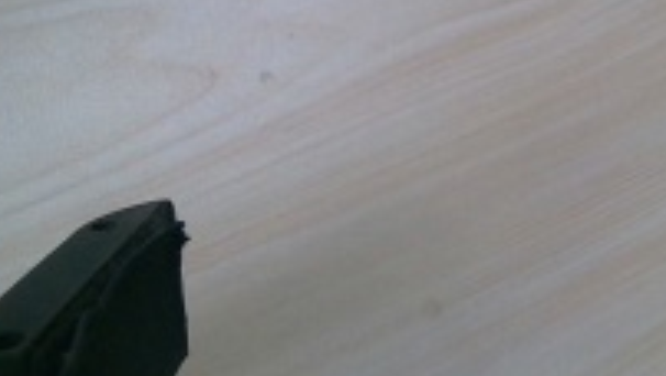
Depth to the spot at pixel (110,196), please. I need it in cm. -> Approximately 19.1 centimetres.
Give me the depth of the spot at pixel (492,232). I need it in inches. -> Roughly 8.9 inches from the viewpoint.
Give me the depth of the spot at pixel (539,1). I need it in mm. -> It's roughly 235 millimetres from the lens.
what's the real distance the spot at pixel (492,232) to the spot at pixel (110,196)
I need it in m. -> Just about 0.114 metres.
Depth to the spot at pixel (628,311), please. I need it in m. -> Depth: 0.240 metres.
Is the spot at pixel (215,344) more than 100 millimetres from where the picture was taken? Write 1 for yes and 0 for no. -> 1
